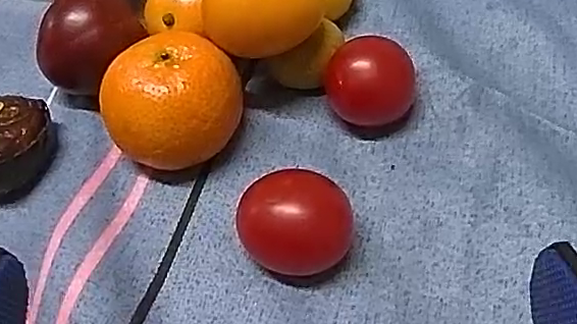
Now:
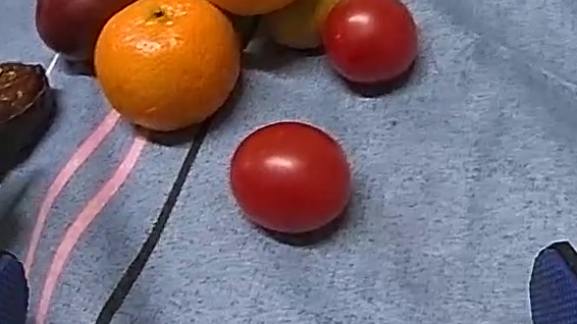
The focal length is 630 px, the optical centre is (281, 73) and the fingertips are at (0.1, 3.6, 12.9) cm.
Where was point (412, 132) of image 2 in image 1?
[410, 177]
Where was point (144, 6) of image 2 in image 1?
[149, 47]
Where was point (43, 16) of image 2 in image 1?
[44, 50]
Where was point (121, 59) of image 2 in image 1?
[129, 102]
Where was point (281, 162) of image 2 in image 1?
[287, 208]
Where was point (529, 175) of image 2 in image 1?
[523, 222]
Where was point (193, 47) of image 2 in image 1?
[199, 91]
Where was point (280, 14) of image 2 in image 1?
[283, 57]
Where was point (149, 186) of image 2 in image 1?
[153, 226]
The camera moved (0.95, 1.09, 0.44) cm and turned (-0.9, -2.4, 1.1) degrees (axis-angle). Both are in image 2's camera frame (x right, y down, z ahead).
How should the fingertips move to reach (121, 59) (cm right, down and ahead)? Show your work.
Match in image 1: (129, 102)
Lens distortion: small
Corrected for the turn = (129, 102) rotated by (0.9, 2.4, -1.1) degrees = (157, 95)
Shift in x = 157 − 121 = 36 px
Pixels from centre = 157 − 281 = -124 px
Depth = (focal length × move right − pixels from centre × move ahead) / shift = (630 × 0.95 − (-124) × 0.44) / 36 = (598.5 − (-54.56)) / 36 = 653.06 / 36 = 18.1 cm
Right of the camera = (x − centre x) × depth / focal length = (121 − 281) × 18.1 / 630 = -4.6 cm
Down from the camera = (y − centre y) × depth / focal length = (59 − 73) × 18.1 / 630 = -0.4 cm
From the fingertips = (right, down, depth) − fingertips = (-4.6, -0.4, 18.1) − (0.1, 3.6, 12.9) = (-4.7, -4.0, 5.2) cm
Would the fingertips close on that exact spot? no
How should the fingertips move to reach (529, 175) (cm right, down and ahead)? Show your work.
Match in image 1: (523, 222)
Lens distortion: too large to triangulate
Depth ≈ 16.7 cm
Right of the camera ≈ 7.0 cm
Down from the camera ≈ 2.9 cm
From the fingertips = (right, down, depth) − fingertips = (7.0, 2.9, 16.7) − (0.1, 3.6, 12.9) = (6.9, -0.7, 3.8) cm
Would the fingertips close on that exact spot? no
